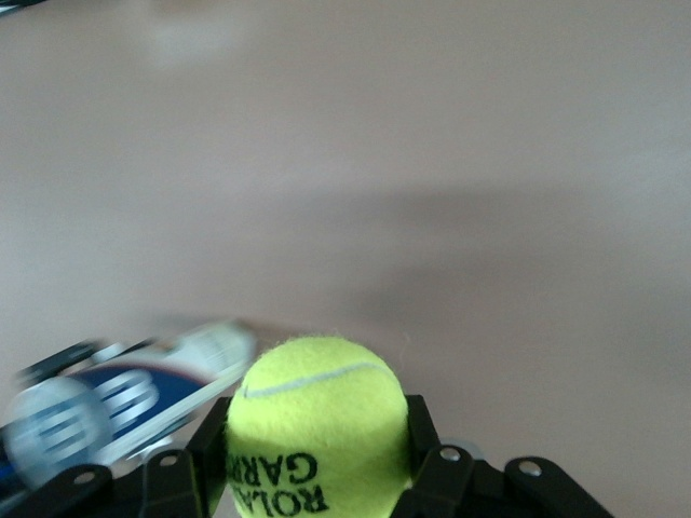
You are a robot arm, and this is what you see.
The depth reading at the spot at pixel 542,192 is 31.1 cm.
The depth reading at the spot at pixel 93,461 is 28.0 cm.
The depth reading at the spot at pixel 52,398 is 28.6 cm.
